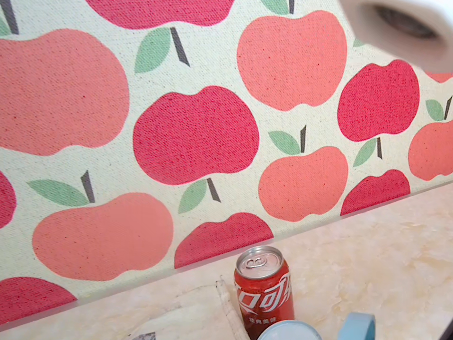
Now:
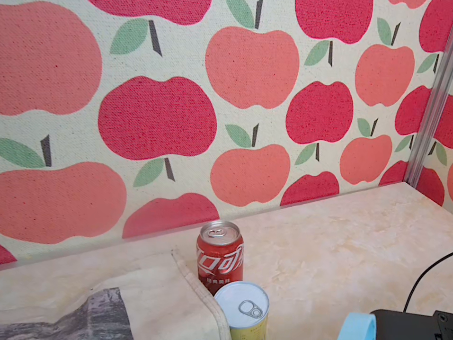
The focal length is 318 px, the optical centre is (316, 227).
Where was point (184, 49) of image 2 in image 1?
[213, 54]
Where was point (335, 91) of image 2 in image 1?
[394, 72]
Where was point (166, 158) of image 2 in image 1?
[209, 178]
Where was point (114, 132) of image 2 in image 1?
[151, 158]
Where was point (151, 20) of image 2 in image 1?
[172, 27]
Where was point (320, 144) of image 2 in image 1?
[381, 138]
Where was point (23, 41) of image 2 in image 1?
[48, 76]
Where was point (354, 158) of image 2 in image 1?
[425, 149]
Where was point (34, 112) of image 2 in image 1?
[70, 148]
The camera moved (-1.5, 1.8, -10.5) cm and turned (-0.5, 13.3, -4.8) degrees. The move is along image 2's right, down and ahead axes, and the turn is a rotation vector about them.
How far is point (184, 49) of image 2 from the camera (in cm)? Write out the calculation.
Match in image 1: (213, 54)
Lens distortion: small, but non-square pixels can throw off triangulation
Depth ≈ 51.4 cm
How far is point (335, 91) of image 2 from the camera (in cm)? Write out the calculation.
Match in image 1: (394, 72)
Lens distortion: small, but non-square pixels can throw off triangulation
Depth ≈ 72.0 cm
